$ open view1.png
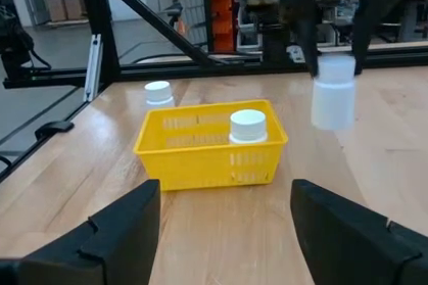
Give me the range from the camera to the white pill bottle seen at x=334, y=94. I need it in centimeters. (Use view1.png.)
approx. 32.1 centimeters
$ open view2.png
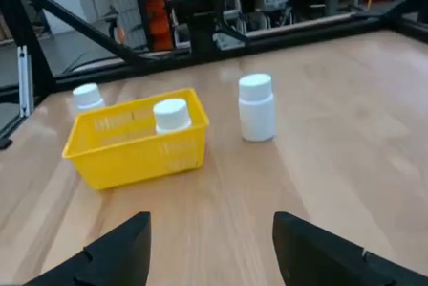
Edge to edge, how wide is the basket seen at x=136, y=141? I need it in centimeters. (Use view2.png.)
approx. 14.9 centimeters
